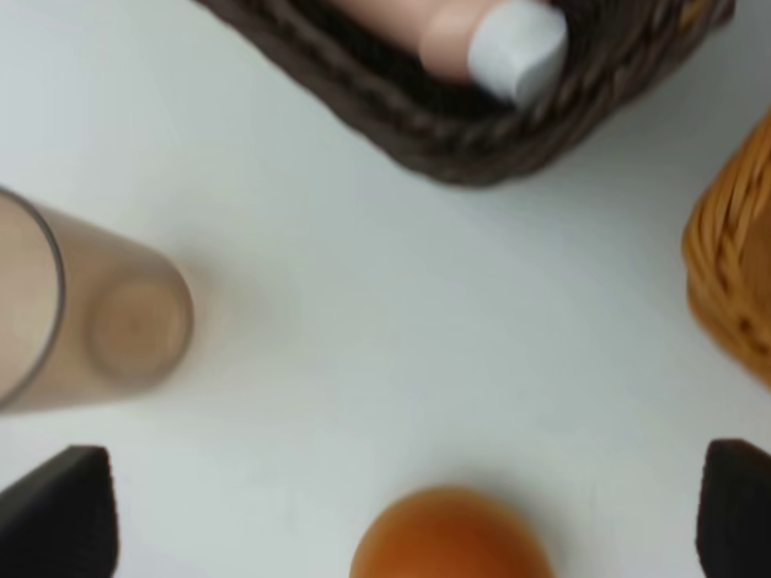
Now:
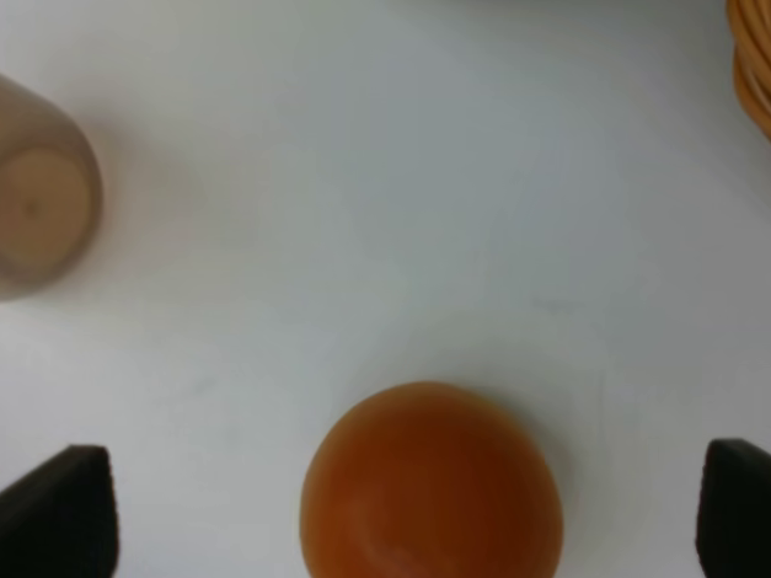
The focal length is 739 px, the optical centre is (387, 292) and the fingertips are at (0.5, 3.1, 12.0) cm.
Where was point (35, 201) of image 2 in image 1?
[137, 319]
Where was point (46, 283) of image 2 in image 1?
[146, 386]
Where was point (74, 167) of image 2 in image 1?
[170, 296]
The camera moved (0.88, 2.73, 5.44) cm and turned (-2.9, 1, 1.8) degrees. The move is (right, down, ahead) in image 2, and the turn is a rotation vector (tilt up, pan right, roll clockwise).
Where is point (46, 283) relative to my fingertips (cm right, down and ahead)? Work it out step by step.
Match in image 1: (146, 386)
Lens distortion: small
Corrected for the turn = (146, 386) rotated by (2.9, -1, -1.8) degrees = (135, 356)
Parallax in x = 135 − 46 = 89 px
Pixels from centre = 135 − 387 = -252 px
Depth = (focal length × move right − pixels from centre × move ahead) ÷ parallax = (739 × 0.88 − (-252) × 5.44) ÷ 89 = (650.32 − (-1370.88)) ÷ 89 = 2021.2 ÷ 89 = 22.7 cm
Right of the camera = (x − centre x) × depth ÷ focal length = (46 − 387) × 22.7 ÷ 739 = -10.5 cm
Down from the camera = (y − centre y) × depth ÷ focal length = (283 − 292) × 22.7 ÷ 739 = -0.3 cm
From the fingertips = (right, down, depth) − fingertips = (-10.5, -0.3, 22.7) − (0.5, 3.1, 12.0) = (-11.0, -3.4, 10.7) cm
Between the fingers? no
